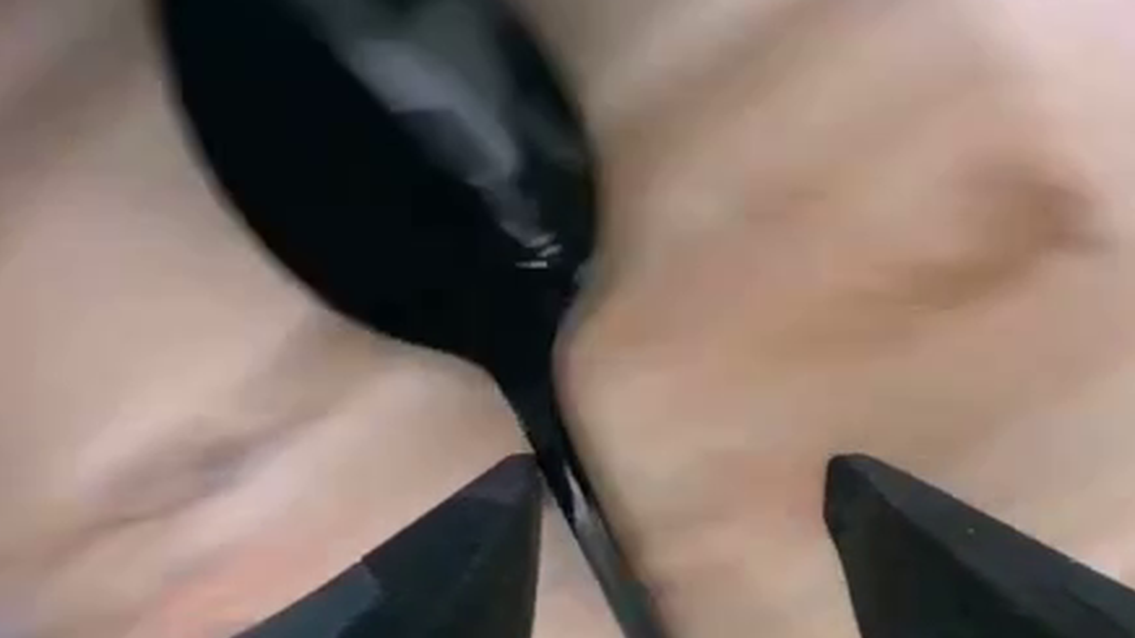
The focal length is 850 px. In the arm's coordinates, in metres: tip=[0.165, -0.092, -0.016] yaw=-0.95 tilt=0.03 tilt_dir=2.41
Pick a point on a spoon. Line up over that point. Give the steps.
Spoon: at (378, 108)
Spot straight below the gripper: (698, 451)
Gap right in the picture: about -0.039 m
Gap up in the picture: about 0.049 m
Picture right, in the arm's axes = (cos(yaw), sin(yaw)) = (cos(-0.95), sin(-0.95)) = (0.582, -0.813)
Picture up, in the arm's axes = (-sin(yaw), cos(yaw)) = (0.813, 0.582)
Move = gap right * picture right + gap up * picture up = -0.039 * (0.582, -0.813) + 0.049 * (0.813, 0.582) = (0.017, 0.060) m
New position = tip + move = (0.165, -0.092) + (0.017, 0.060) = (0.182, -0.032) m
Length of the move = sqrt(0.017^2 + 0.060^2) = 0.062 m
Lined up already (within 0.02 m)? 0.062 >= 0.02, so no
